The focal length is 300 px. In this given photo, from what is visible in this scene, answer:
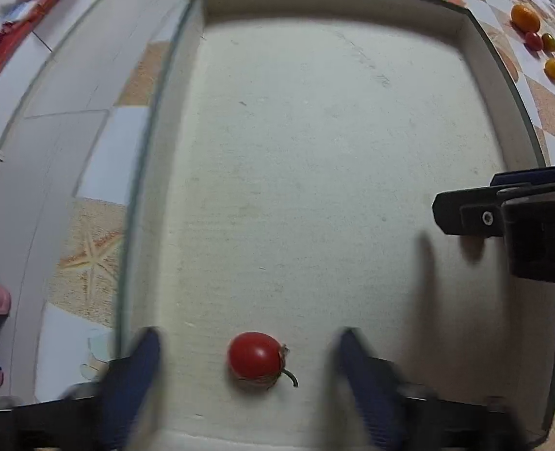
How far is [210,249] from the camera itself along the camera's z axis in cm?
13.8

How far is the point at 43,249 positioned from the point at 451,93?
106.2cm

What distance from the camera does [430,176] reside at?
0.145 meters

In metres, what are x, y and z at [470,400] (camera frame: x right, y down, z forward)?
(0.104, 0.087, 0.113)

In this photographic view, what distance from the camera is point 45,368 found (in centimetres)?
12.1

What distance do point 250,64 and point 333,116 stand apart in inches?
2.53

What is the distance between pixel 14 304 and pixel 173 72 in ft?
3.493

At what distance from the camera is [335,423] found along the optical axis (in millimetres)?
114

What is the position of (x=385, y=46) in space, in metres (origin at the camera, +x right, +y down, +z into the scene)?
(0.078, -0.126, 0.173)

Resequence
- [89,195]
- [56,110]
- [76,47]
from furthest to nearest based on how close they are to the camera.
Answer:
[76,47]
[56,110]
[89,195]

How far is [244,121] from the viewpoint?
15.7 cm

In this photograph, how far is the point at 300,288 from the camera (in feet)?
0.432

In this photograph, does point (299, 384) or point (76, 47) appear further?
point (76, 47)

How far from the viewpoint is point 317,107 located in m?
0.158

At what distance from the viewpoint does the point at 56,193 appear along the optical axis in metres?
0.804

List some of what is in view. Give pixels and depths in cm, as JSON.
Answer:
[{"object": "stemmed red cherry tomato", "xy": [255, 356], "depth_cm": 10.8}]

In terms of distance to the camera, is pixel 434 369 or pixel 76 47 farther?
pixel 76 47

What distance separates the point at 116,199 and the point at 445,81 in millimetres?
222
